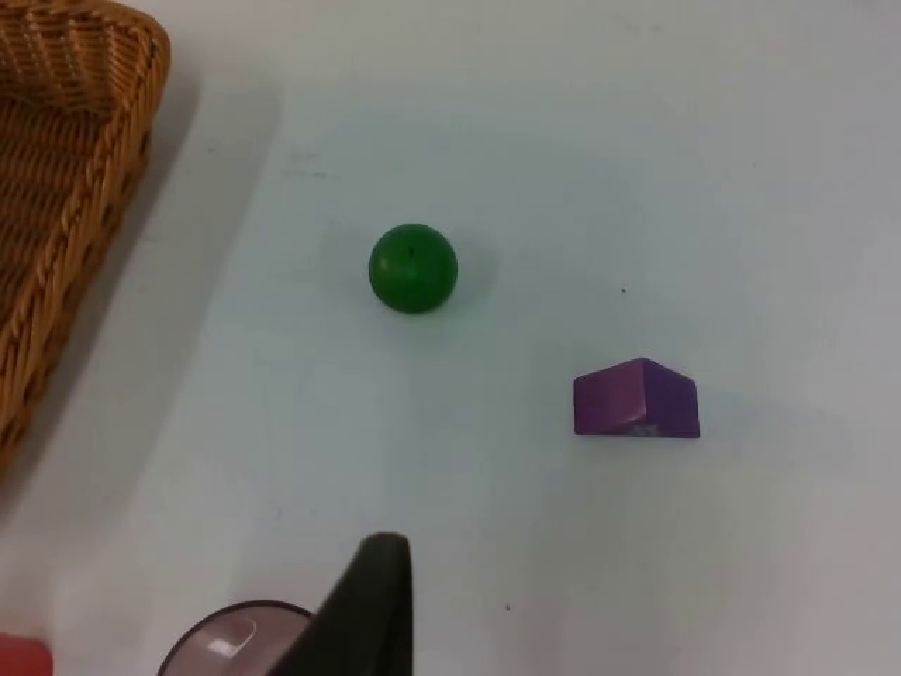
Operator: Does a 2 cm opening suffice to grasp the green ball at column 411, row 266 across its width? Reply YES or NO.
Robot: NO
Operator: What distance separates the basket at column 64, row 127 from the camera? Tell me briefly.
Robot: Around 48.3 cm.
Operator: Which is closest to the camera between the purple triangular block at column 634, row 397 and the translucent cup at column 232, row 640? Tell me briefly.
Robot: The translucent cup is nearer.
